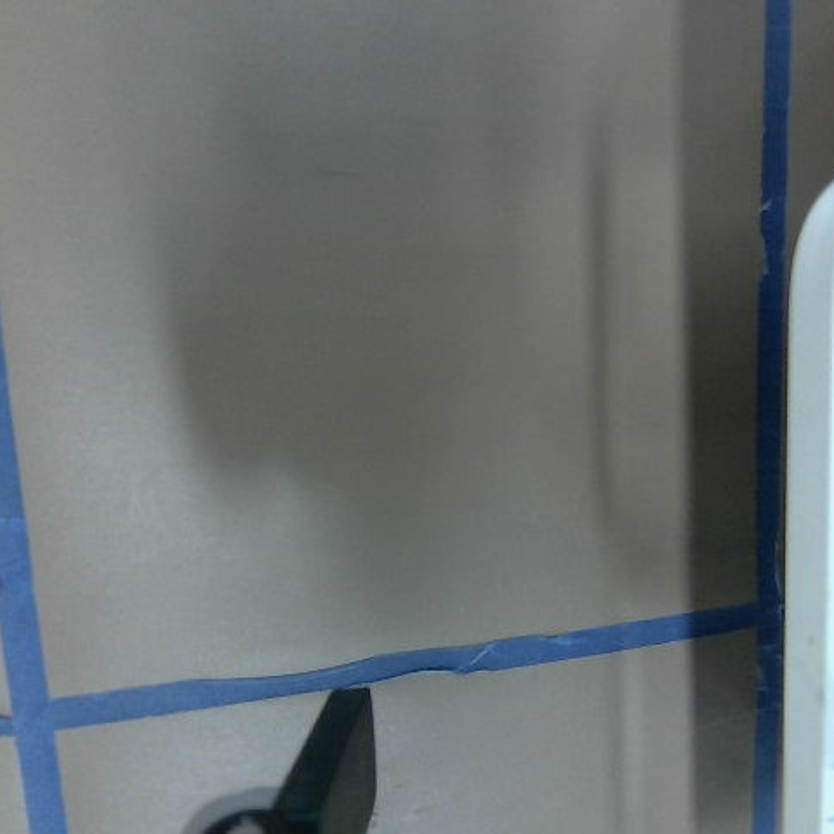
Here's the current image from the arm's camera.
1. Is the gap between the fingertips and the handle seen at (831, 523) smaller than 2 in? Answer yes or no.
no
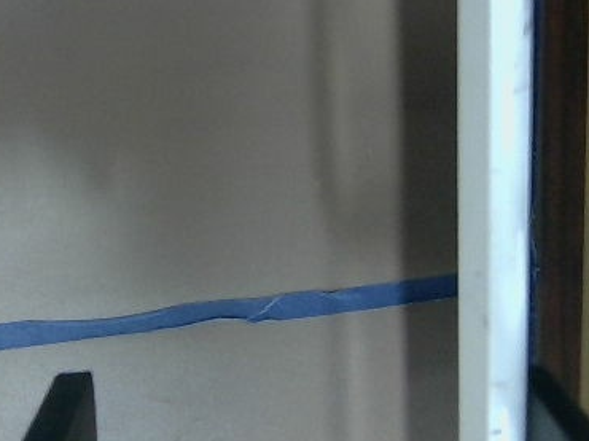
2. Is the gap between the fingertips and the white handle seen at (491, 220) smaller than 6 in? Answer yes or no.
yes
